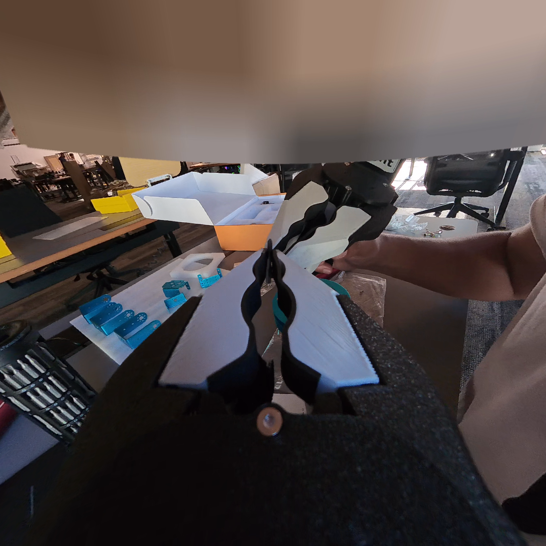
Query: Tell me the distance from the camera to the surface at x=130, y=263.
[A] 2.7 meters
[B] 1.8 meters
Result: A
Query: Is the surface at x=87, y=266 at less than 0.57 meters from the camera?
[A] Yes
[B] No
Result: B
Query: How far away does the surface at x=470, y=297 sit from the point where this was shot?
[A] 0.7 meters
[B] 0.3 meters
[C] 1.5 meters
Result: B
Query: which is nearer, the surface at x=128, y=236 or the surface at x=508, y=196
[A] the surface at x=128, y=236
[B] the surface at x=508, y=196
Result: A
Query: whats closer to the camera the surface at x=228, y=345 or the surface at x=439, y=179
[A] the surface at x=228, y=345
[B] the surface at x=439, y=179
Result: A
